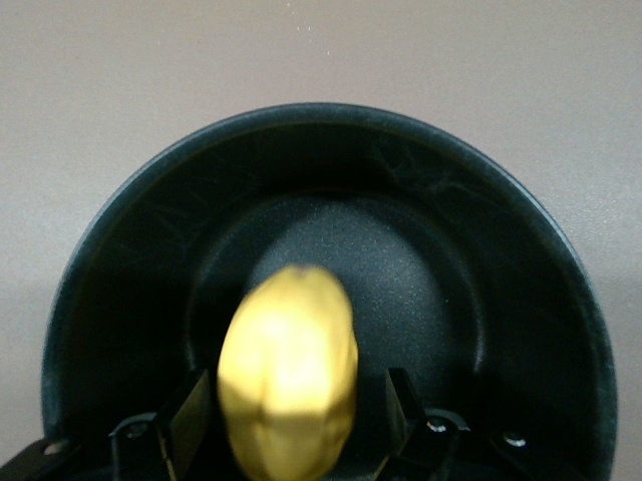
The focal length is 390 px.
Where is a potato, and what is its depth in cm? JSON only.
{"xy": [289, 372], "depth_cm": 13.9}
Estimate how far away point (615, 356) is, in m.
0.183
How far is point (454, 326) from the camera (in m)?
0.188
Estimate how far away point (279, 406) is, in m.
0.138
